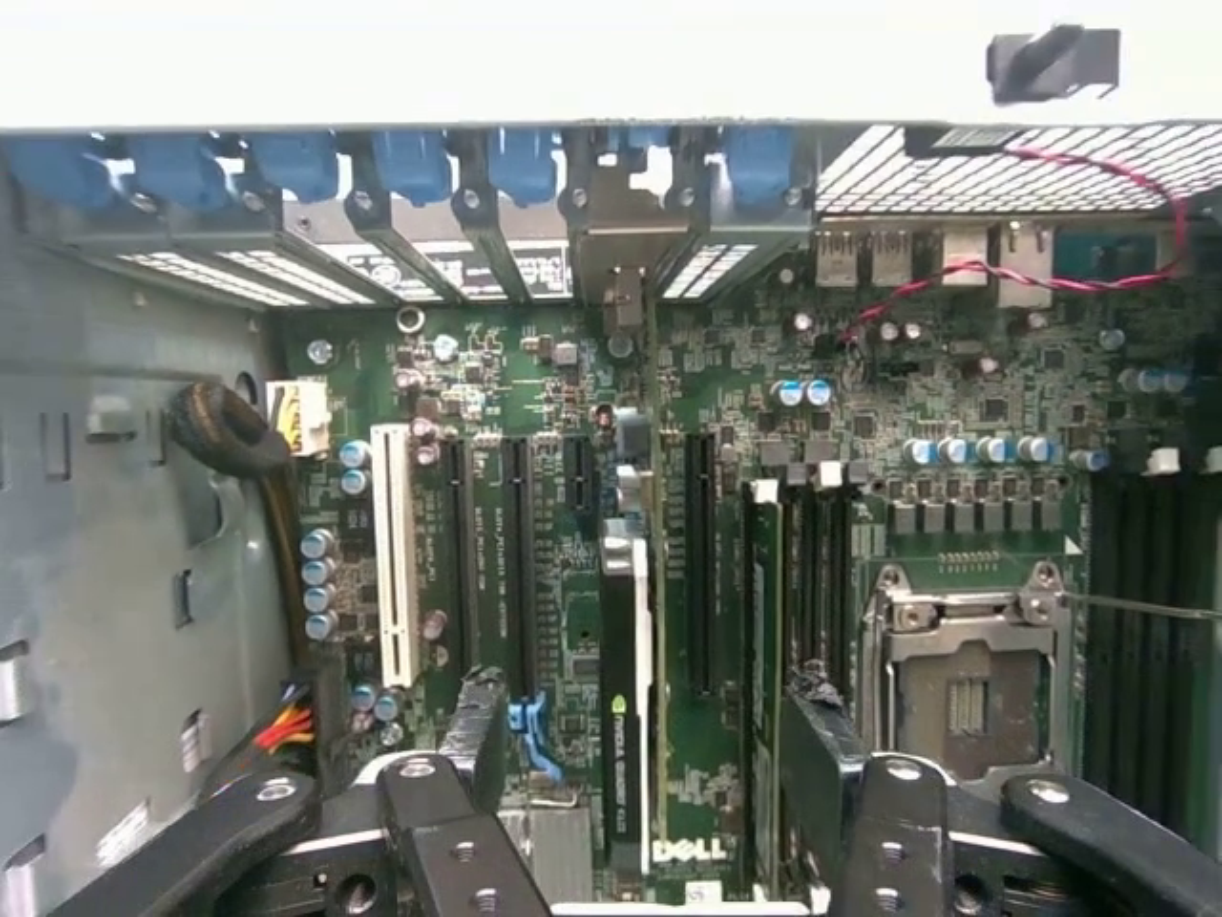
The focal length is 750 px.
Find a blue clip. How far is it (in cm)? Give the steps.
Position in the image: (411, 169)
Edges: (380, 173), (447, 158)
Size in the image = √((447 - 380)² + (173 - 158)²) = 69 px
Actual size ≈ 1.2 cm
Distance = focal length · actual size / size in the image = 750 · 1.2 / 69 = 13.0 cm
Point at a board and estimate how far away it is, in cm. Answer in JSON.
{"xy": [860, 459], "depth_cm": 25.9}
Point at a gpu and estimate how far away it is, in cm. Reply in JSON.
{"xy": [629, 686], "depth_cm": 19.0}
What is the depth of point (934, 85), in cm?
10.3
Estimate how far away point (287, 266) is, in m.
0.174
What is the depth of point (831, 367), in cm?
25.6
